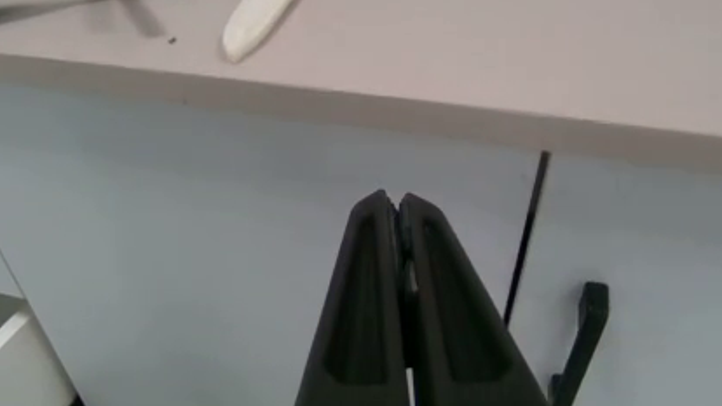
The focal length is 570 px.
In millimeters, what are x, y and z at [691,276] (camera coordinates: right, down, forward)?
(176, 39, 302)

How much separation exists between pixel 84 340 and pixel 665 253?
0.454m

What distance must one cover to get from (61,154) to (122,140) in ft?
0.167

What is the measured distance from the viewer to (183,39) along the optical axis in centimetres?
29.8

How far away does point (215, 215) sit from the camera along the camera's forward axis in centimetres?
34.4

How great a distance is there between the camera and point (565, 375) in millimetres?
337

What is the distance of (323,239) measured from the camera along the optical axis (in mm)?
342

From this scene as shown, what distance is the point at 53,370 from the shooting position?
1.787ft

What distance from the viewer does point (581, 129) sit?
25.1cm

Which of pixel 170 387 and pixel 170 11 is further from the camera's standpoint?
pixel 170 387

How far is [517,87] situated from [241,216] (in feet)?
0.571

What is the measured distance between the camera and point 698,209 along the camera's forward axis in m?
0.276

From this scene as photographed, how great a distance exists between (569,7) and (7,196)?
0.374 meters

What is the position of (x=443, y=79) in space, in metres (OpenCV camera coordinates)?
(0.039, -0.058, 0.268)

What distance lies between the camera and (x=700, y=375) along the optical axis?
0.346 metres

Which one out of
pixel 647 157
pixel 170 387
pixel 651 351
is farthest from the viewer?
pixel 170 387

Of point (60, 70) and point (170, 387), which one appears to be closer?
point (60, 70)

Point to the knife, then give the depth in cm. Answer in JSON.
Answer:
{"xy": [264, 9], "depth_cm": 29.7}
